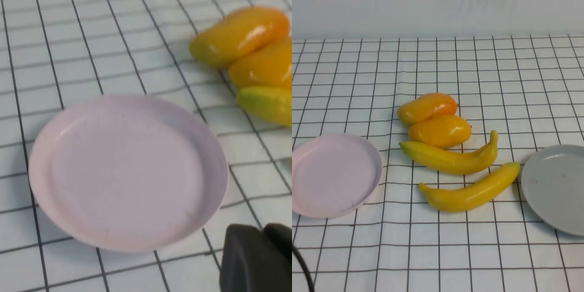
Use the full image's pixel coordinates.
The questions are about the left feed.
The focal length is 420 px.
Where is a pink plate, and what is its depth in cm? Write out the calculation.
Pixel: (125, 172)
Edge pixels: (28, 172), (227, 172)
Size in the image = 227 - 28 = 199 px
Real size ≈ 18.3 cm
Depth = focal length * real size / size in the image = 420 * 18.3 / 199 = 38.6 cm
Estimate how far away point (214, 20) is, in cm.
54.0
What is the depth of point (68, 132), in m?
0.43
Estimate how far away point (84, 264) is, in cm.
35.5
